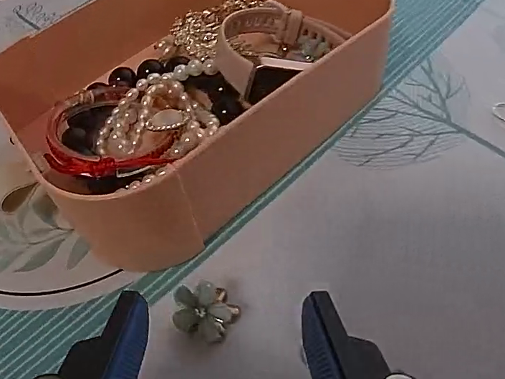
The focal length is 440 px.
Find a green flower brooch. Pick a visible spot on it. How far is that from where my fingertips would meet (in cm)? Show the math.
Where the fingertips would meet: pixel (226, 297), depth ≈ 13.1 cm
Green flower brooch: pixel (206, 310), depth ≈ 14.8 cm
Ahead = object depth − fingertip depth = 14.8 − 13.1 = 1.7 cm
Right of the fingertips ≈ -0.7 cm
Down from the fingertips ≈ 1.0 cm
Total distance = √(ahead² + right² + down²) = √(1.7² + (-0.7)² + 1.0²) = 2.1 cm
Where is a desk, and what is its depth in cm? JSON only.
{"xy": [489, 276], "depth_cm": 14.2}
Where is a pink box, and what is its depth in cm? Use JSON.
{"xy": [181, 133], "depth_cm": 17.6}
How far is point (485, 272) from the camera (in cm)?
14.3
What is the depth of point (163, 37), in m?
0.252
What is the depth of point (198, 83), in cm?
20.5
